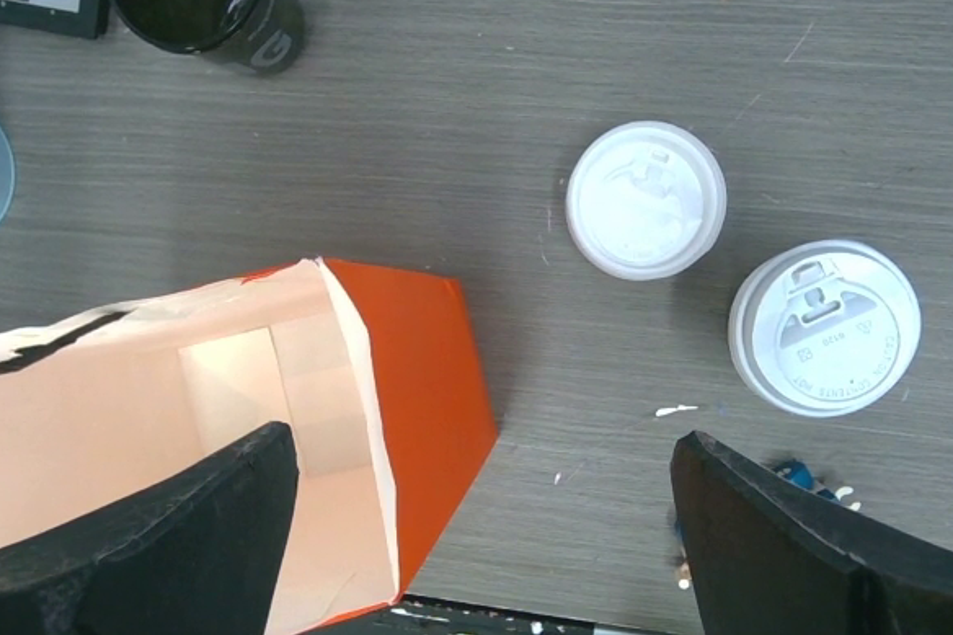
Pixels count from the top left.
In the approach direction, what's the distance between the fingertips and the white lid at (645, 193)? [cm]
~25.8 cm
I'd like the distance from the camera to the cup at (203, 2). [cm]
~41.6 cm
In which direction and by how much should the end effector translate sideways to align with the white lid at (645, 193)? [cm]
9.2 cm to the right
